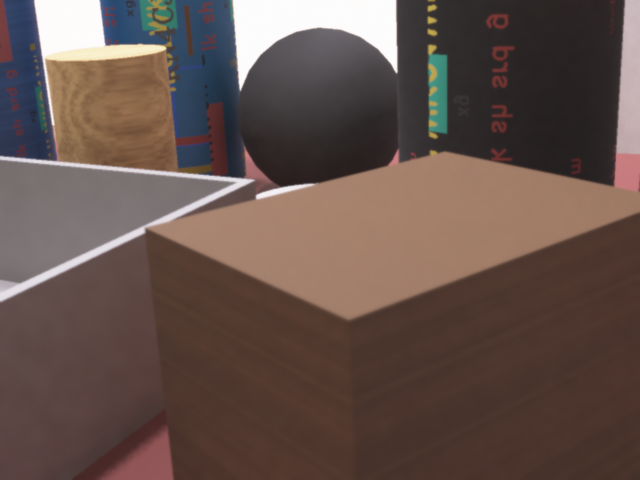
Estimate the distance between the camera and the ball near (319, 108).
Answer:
32.6 cm
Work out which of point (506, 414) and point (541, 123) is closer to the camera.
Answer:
point (506, 414)
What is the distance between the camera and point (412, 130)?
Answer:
26.7 cm
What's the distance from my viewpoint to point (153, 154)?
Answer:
28.8 cm
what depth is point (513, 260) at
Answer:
13.3 cm
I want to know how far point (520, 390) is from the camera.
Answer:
14.1 cm
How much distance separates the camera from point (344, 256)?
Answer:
13.7 cm
